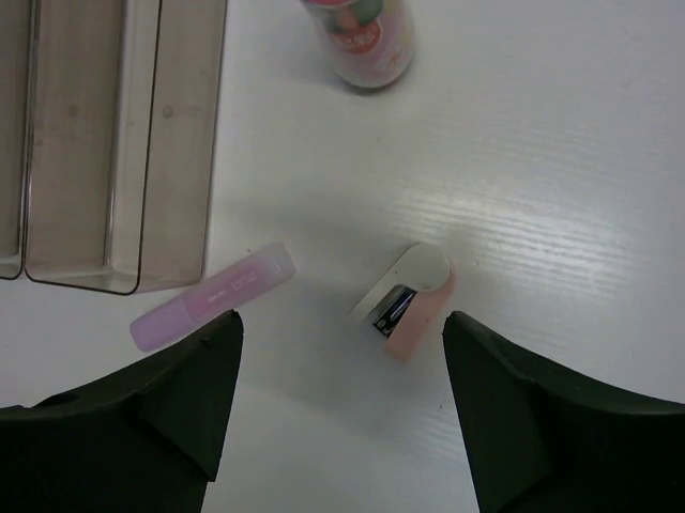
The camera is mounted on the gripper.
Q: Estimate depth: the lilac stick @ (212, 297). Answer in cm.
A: 25.7
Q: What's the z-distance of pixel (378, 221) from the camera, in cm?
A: 24.6
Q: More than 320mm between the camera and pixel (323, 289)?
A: Nope.
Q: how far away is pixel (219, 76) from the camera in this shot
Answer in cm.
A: 26.7
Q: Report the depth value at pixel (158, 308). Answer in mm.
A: 267
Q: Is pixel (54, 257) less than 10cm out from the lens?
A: Nope.
